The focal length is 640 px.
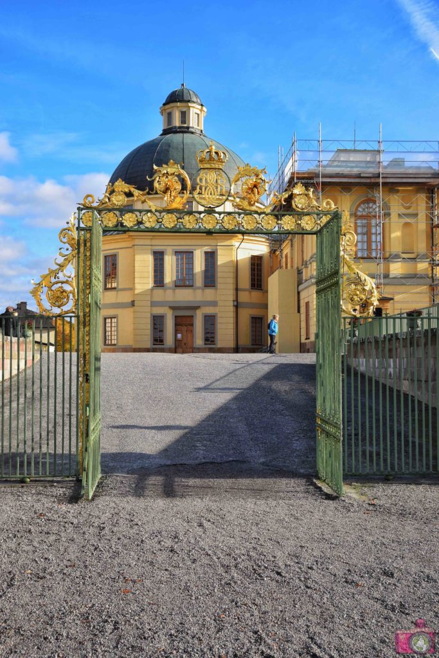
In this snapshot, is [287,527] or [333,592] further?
[287,527]

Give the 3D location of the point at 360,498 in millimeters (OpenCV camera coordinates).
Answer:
(1714, 2053, 7703)

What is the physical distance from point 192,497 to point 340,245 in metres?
3.65

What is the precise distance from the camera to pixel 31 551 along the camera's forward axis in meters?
5.61

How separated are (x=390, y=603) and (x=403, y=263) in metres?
25.6

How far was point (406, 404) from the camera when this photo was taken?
13117 millimetres

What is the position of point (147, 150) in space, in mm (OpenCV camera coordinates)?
(-4131, -10272, 36469)

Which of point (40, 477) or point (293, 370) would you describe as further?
point (293, 370)

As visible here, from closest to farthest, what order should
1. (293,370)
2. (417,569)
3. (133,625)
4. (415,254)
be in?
(133,625) → (417,569) → (293,370) → (415,254)

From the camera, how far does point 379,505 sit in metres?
7.39

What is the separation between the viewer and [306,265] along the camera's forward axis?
2983 centimetres

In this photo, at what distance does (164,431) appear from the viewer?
36.3ft

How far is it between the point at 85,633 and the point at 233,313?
30.3 metres

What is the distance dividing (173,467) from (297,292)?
23.6m

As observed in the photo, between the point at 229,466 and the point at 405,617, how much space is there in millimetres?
5176

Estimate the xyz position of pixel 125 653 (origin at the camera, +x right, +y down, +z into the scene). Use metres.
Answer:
(-0.55, 1.89, 3.71)

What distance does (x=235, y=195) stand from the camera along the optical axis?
8.21 metres

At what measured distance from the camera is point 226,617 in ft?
13.6

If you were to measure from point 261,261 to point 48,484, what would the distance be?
1135 inches

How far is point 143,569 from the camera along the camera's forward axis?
5.10 meters

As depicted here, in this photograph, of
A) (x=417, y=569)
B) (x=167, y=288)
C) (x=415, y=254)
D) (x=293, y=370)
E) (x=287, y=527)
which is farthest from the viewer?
(x=167, y=288)

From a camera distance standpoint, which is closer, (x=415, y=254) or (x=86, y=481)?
(x=86, y=481)

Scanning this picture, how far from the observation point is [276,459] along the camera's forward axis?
9.69 m
